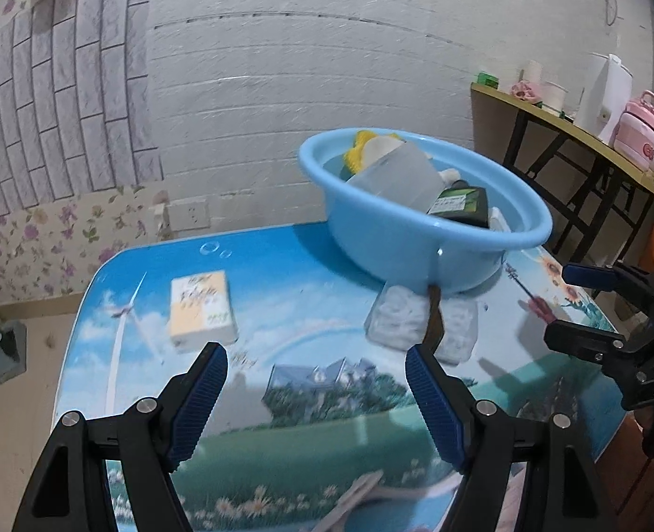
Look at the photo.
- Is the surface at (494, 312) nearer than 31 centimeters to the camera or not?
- yes
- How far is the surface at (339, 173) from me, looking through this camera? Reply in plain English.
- The surface at (339, 173) appears at a camera distance of 31.8 centimeters.
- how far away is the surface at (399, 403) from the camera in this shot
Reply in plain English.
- The surface at (399, 403) is at a depth of 17.4 centimeters.
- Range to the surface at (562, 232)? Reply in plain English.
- The distance between the lens and the surface at (562, 232) is 135.7 centimeters.
